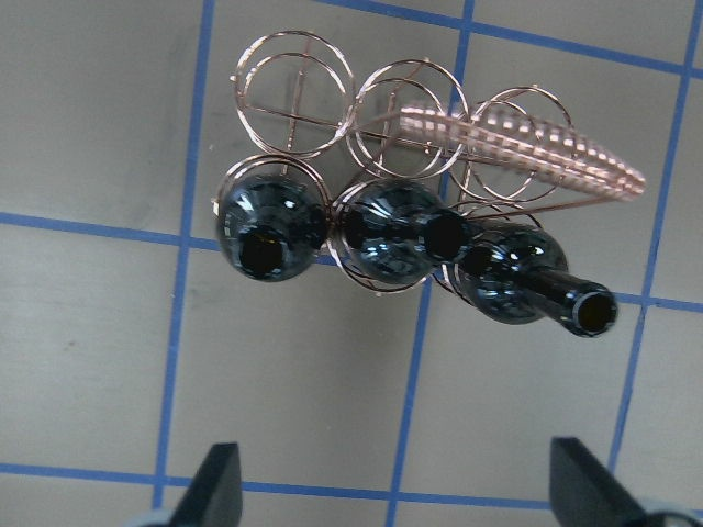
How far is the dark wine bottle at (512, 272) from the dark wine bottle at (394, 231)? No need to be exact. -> Around 8 centimeters.
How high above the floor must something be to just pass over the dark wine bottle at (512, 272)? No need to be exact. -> Its top is 25 centimeters up.
